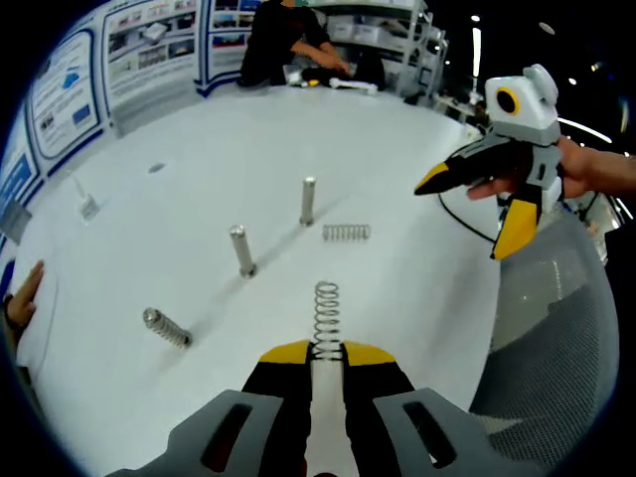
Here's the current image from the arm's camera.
Q: How far into the scene is the mid-frame pin at (x=239, y=248), counting from the camera?
A: The depth is 16.1 centimetres.
